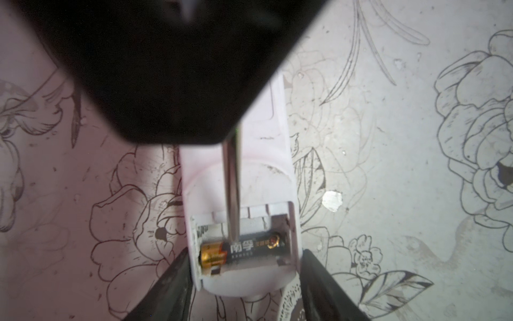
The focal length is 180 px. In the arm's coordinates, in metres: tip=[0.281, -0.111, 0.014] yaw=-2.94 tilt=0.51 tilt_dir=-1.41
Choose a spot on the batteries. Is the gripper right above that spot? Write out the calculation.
Batteries: pixel (244, 249)
Going straight down, the gripper lands at: (244, 261)
Offset right in the picture ≈ -0.001 m
Offset up in the picture ≈ 0.006 m
Picture right, in the arm's axes = (cos(yaw), sin(yaw)) = (cos(-2.94), sin(-2.94)) = (-0.980, -0.200)
Picture up, in the arm's axes = (-sin(yaw), cos(yaw)) = (0.200, -0.980)
Move = offset right × picture right + offset up × picture up = -0.001 × (-0.980, -0.200) + 0.006 × (0.200, -0.980) = (0.002, -0.006) m
Goal = tip + move = (0.281, -0.111) + (0.002, -0.006) = (0.283, -0.117) m
Distance to move = √(0.002² + (-0.006)²) = 0.006 m
Lined up (within 0.02 m)? 0.006 < 0.02, so yes
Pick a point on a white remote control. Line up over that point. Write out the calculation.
White remote control: pixel (264, 184)
Going straight down, the gripper lands at: (244, 261)
Offset right in the picture ≈ 0.009 m
Offset up in the picture ≈ 0.038 m
Picture right, in the arm's axes = (cos(yaw), sin(yaw)) = (cos(-2.94), sin(-2.94)) = (-0.980, -0.200)
Picture up, in the arm's axes = (-sin(yaw), cos(yaw)) = (0.200, -0.980)
Move = offset right × picture right + offset up × picture up = 0.009 × (-0.980, -0.200) + 0.038 × (0.200, -0.980) = (-0.001, -0.039) m
Goal = tip + move = (0.281, -0.111) + (-0.001, -0.039) = (0.280, -0.150) m
Distance to move = √((-0.001)² + (-0.039)²) = 0.039 m
Lined up to begin with (within 0.02 m)? 0.039 ≥ 0.02, so no
